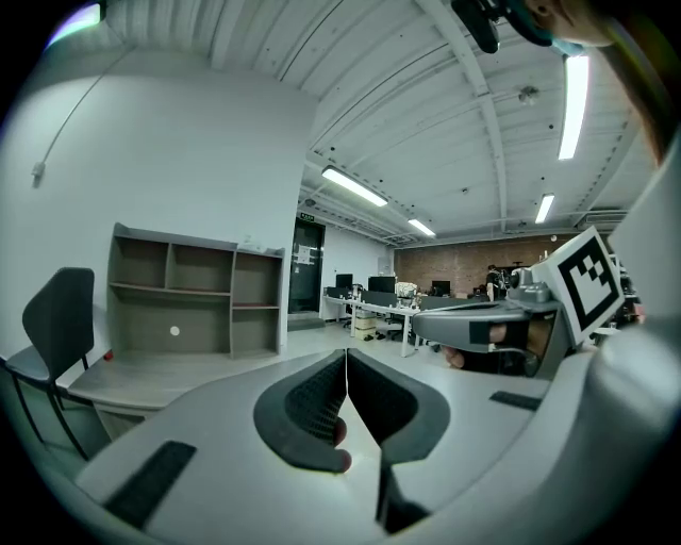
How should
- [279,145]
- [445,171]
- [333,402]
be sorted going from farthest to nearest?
[445,171] → [279,145] → [333,402]

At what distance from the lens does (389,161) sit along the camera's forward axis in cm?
201.3

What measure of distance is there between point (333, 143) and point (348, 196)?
52.64 inches

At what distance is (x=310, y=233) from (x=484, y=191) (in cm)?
399.6

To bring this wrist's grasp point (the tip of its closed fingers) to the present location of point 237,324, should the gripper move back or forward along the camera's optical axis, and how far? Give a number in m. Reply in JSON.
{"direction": "forward", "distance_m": 0.678}

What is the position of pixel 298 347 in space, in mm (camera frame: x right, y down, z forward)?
(-767, 1328, 2575)

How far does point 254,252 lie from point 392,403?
0.853 metres

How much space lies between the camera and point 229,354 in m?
0.697

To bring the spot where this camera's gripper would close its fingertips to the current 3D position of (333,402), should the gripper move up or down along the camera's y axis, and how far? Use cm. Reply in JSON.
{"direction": "down", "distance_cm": 2.8}

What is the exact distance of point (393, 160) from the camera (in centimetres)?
198.0

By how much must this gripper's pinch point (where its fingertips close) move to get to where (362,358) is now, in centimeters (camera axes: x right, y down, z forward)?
(0.4, 0.0, -2.0)

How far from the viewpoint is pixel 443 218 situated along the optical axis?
11.805 feet

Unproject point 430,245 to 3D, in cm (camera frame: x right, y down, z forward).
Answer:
(288.6, -84.5, 489.4)

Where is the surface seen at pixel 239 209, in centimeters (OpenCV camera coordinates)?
(-59.4, -35.7, 80.4)

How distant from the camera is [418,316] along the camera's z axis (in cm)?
14.6

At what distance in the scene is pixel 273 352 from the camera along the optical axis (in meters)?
0.824

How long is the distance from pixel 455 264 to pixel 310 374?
553.7cm

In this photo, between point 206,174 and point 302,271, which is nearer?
point 206,174

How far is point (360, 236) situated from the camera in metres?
4.991

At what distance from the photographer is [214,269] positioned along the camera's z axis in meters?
0.719

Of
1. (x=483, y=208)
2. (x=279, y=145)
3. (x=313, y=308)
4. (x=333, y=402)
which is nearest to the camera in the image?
(x=333, y=402)

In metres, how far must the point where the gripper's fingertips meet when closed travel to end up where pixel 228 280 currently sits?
0.908

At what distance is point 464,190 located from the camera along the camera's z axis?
2.303 meters

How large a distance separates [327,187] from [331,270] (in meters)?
2.240

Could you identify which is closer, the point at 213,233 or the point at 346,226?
the point at 213,233

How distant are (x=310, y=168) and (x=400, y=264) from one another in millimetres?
4496

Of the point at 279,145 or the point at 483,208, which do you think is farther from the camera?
the point at 483,208
